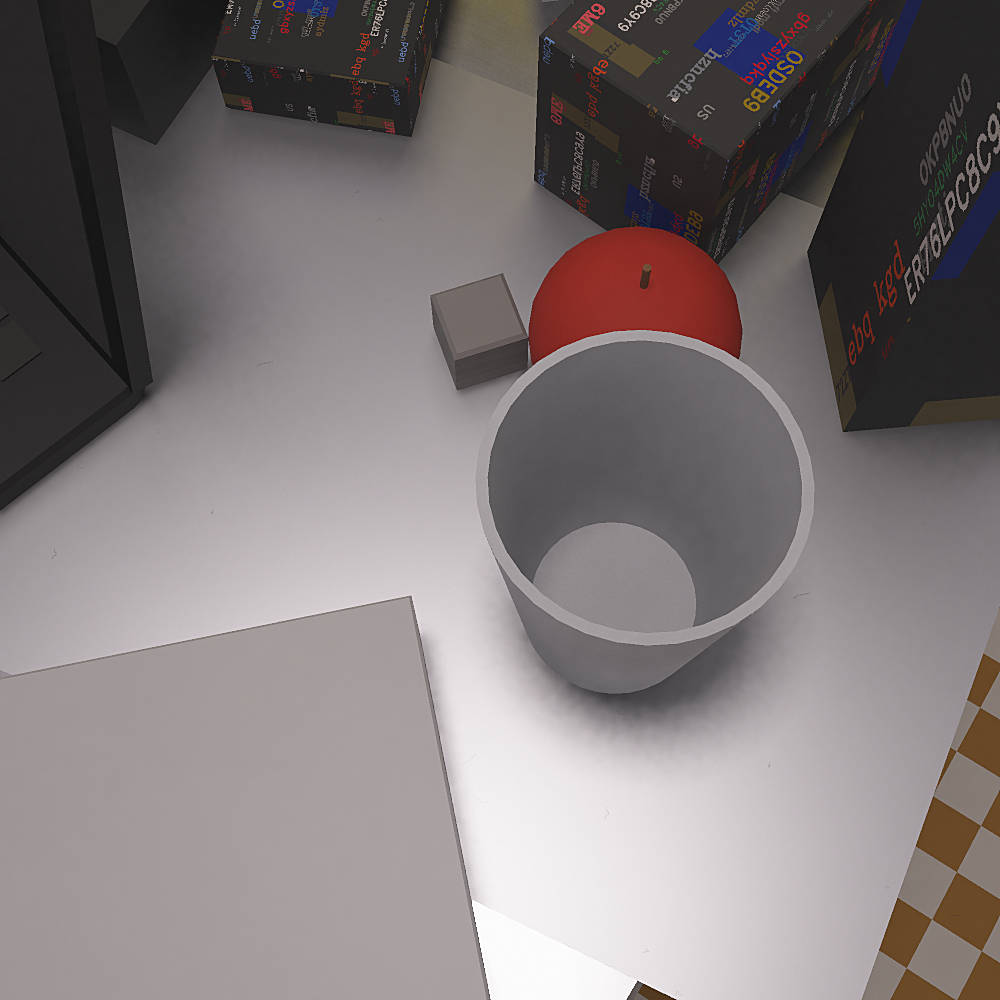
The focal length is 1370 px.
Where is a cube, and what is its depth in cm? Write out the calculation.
Pixel: (480, 331)
Endpoints: (465, 284), (495, 377)
Span in pixels = sqrt((495 - 465)**2 + (377 - 284)**2) = 98 px
Real span ~ 3.2 cm
Distance from the camera = focal length * real span / span in pixels = 1370 * 3.2 / 98 = 44.7 cm
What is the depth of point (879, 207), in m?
0.396
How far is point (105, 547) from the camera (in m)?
0.440
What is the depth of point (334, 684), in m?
0.381
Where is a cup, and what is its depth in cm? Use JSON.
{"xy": [640, 502], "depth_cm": 42.4}
